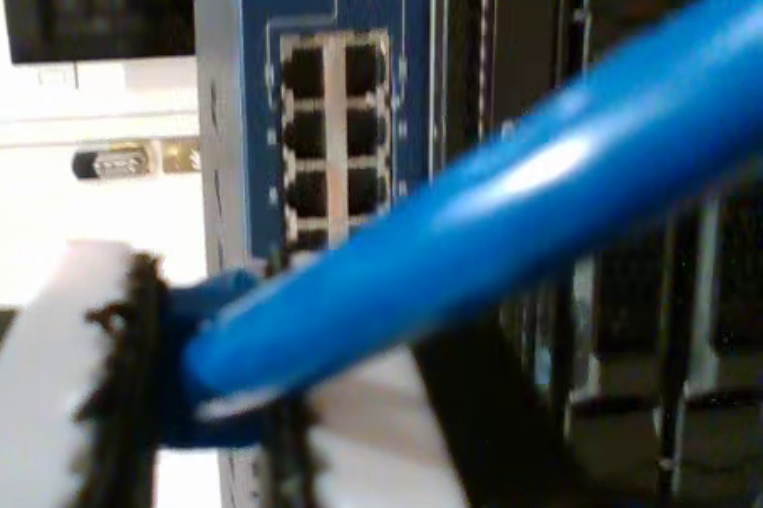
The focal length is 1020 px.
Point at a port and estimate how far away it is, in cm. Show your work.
Location: (302, 67)
Edge pixels: (302, 47), (302, 98)
Size in pixels = 98 − 47 = 51 px
True size ≈ 1.1 cm
Depth = focal length × true size / size in pixels = 1020 × 1.1 / 51 = 22.0 cm
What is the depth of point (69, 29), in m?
2.516
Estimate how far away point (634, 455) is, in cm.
25.5
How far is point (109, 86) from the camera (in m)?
2.668
